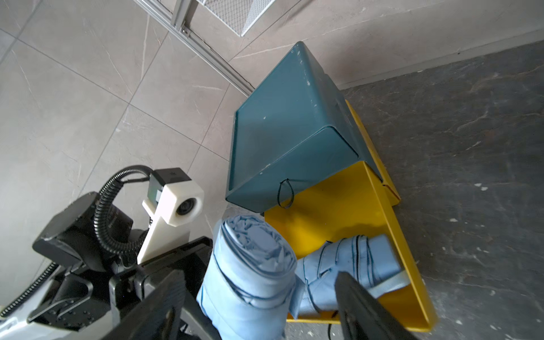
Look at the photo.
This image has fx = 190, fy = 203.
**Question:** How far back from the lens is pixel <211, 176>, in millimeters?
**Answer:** Around 757 millimeters

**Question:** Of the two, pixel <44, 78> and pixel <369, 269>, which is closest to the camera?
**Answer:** Pixel <369, 269>

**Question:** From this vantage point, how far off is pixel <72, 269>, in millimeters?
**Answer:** Around 179 millimeters

